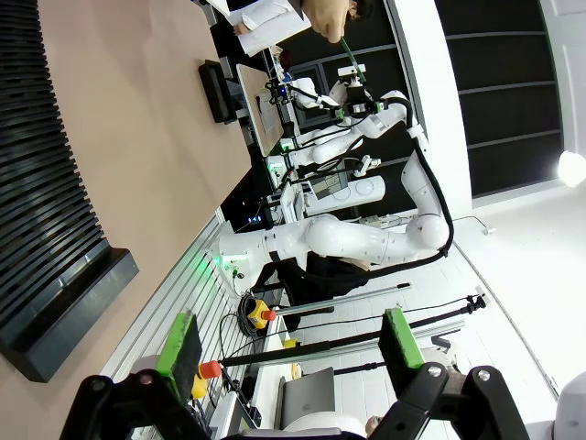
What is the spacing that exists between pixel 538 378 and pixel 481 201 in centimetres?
363.8

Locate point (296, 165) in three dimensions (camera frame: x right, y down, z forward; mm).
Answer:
(26, -390, 2144)

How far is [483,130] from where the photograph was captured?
15.159 feet

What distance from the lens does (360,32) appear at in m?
4.244

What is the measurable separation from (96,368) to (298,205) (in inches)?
95.21

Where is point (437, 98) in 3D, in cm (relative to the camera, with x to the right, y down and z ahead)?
(213.8, -186.6, 432.7)

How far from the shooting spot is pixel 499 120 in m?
4.523

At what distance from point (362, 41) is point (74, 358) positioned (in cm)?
509.4

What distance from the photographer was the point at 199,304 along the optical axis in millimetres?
834

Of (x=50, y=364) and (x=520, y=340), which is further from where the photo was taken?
(x=520, y=340)

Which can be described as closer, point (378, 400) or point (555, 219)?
point (378, 400)

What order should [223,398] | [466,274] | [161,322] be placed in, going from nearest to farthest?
[161,322], [223,398], [466,274]

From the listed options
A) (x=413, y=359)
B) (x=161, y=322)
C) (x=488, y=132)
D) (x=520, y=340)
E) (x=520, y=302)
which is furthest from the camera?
(x=488, y=132)

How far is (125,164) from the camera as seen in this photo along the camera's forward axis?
0.425 metres

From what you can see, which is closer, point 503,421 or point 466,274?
point 503,421

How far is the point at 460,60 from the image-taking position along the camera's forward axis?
4.198 meters

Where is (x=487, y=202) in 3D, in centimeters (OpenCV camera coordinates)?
(334.4, -39.5, 499.1)

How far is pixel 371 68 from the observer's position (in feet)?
14.659

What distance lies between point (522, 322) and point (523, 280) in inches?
28.12

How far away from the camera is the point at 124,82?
447 millimetres

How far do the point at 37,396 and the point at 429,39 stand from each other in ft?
17.055

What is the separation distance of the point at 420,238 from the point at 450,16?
4.777 m

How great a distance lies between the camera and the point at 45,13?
26.1cm
